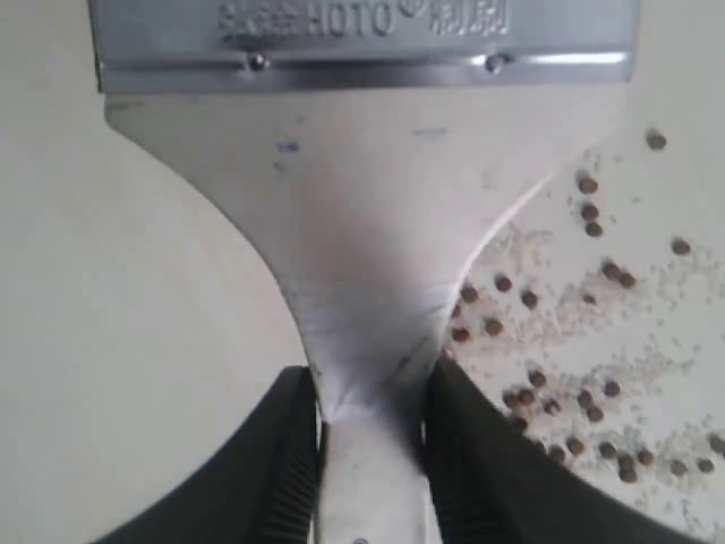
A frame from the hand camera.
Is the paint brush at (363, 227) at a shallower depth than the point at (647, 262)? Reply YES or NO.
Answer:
YES
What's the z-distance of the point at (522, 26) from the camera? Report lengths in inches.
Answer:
It's roughly 3.9 inches from the lens.
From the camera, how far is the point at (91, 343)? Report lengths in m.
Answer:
The depth is 0.263 metres.
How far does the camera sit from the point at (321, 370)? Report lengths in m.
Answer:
About 0.106 metres from the camera.
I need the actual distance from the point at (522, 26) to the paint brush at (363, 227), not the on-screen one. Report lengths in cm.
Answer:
Looks like 4.5 centimetres.
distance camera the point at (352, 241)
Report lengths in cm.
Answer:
Looks like 10.2 centimetres.
